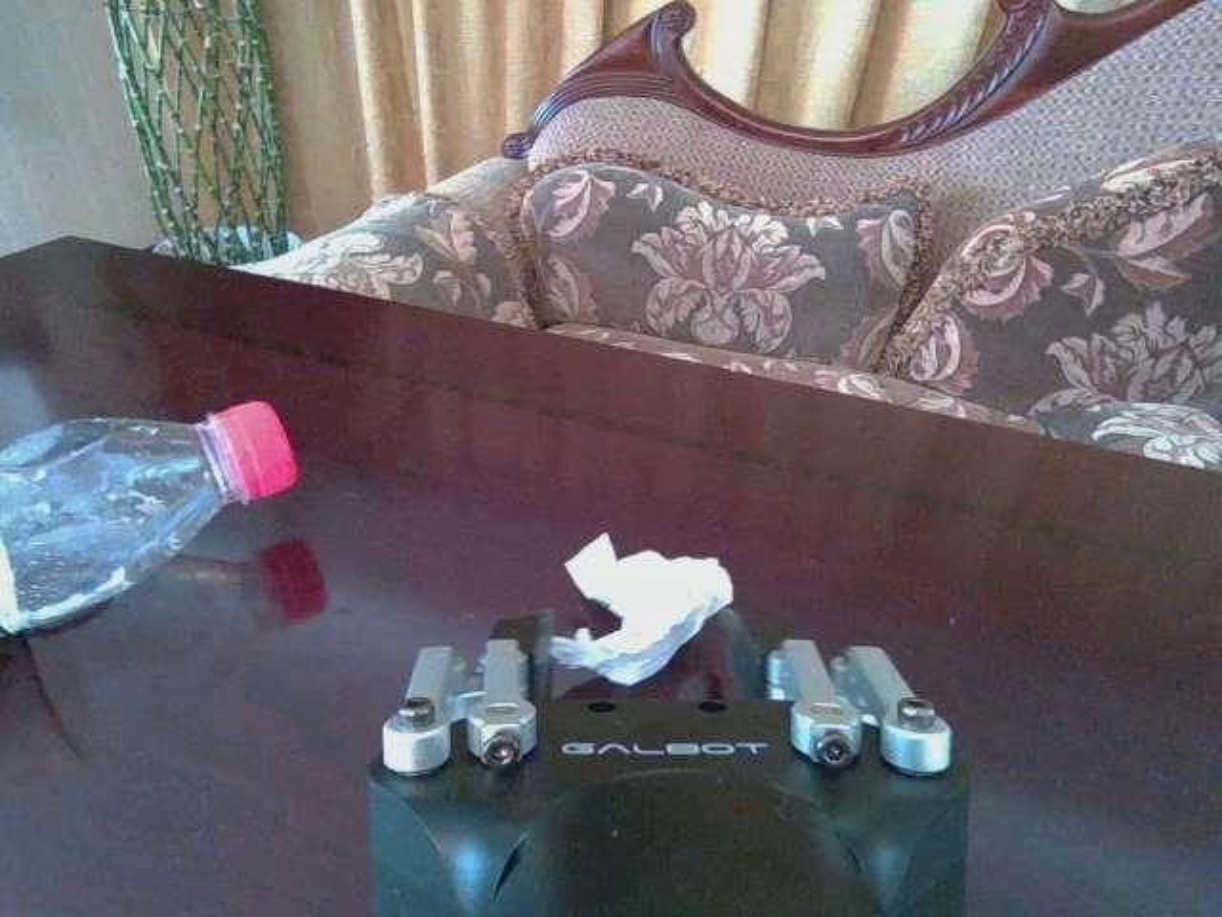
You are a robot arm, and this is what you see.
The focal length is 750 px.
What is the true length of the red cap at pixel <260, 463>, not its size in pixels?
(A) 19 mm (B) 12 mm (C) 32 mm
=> C
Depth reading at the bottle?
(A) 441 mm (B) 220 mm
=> B
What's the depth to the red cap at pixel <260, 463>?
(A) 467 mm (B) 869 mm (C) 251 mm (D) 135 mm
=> C
